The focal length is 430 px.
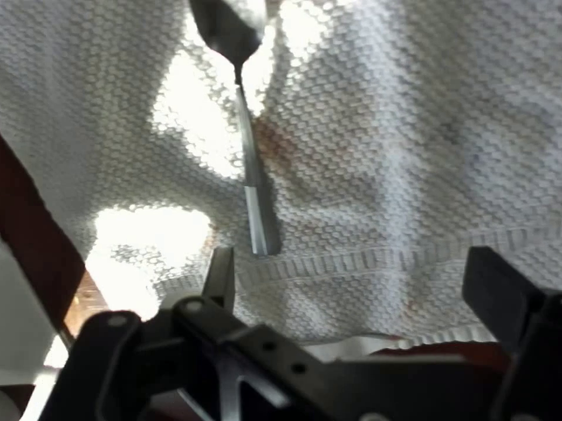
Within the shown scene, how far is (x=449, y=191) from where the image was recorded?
209 mm

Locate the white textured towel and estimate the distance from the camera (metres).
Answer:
(420,134), 0.199 metres

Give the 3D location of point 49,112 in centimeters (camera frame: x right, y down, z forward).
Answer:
(-12.6, -5.3, 23.1)

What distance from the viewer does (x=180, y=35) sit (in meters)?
0.201

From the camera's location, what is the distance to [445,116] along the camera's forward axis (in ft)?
0.636

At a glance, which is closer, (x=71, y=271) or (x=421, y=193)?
(x=421, y=193)

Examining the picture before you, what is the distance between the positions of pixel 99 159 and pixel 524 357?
222mm

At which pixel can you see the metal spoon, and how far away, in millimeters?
(252, 169), 225 millimeters

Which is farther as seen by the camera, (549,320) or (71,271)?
(71,271)

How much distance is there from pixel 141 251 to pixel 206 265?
0.142 ft

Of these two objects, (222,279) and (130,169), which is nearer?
(222,279)

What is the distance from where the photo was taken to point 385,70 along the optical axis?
0.189 m

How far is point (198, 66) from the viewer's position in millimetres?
206

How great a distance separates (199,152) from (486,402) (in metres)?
0.179

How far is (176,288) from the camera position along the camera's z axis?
277mm

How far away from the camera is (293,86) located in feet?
0.662

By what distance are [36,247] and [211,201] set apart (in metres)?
0.139

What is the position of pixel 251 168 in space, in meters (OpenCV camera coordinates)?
(-0.016, -0.022, 0.225)

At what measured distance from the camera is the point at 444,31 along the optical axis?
17.9 centimetres
